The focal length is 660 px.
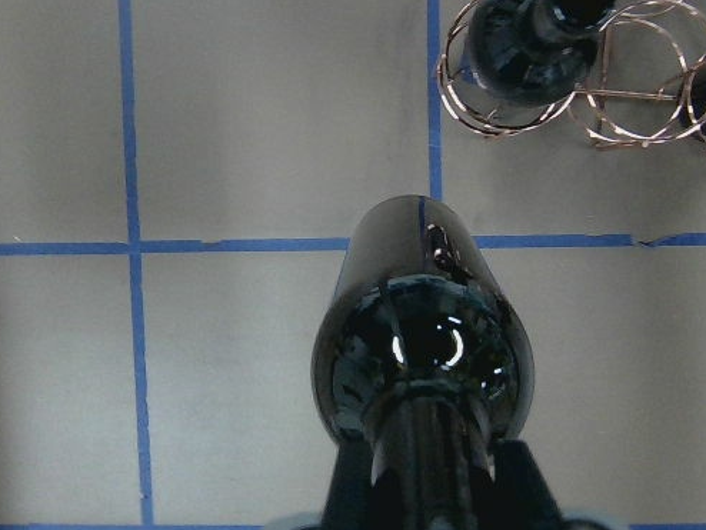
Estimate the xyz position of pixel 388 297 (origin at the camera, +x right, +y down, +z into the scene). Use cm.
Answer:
(1.0, 1.0, 19.4)

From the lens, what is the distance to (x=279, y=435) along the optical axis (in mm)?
553

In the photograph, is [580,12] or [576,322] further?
[576,322]

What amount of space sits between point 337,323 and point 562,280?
0.36 m

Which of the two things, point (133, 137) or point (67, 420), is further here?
point (67, 420)

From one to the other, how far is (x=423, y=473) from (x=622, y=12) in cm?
45.9

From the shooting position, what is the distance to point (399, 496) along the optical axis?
0.13m

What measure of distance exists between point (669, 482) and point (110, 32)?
574mm

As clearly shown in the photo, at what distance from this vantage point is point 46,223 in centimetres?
54.6

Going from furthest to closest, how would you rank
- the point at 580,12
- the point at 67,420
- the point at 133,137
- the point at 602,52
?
the point at 67,420
the point at 133,137
the point at 602,52
the point at 580,12

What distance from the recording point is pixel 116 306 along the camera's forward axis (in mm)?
550

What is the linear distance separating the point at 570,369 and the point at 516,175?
0.16m

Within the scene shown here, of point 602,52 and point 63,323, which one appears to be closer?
point 602,52

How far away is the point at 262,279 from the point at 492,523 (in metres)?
0.43

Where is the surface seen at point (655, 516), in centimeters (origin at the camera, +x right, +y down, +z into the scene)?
(24.7, 20.5, 53.6)

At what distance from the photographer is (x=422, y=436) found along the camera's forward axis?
147 millimetres

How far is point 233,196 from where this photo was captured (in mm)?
530

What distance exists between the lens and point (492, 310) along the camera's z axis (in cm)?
19.9

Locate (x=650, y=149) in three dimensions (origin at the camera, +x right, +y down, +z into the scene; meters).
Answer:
(0.231, -0.090, 0.498)

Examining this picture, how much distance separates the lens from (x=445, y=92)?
1.635ft

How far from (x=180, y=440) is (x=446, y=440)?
0.46m

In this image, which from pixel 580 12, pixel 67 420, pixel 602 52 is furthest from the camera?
pixel 67 420

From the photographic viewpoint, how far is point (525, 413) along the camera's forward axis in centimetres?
20.4
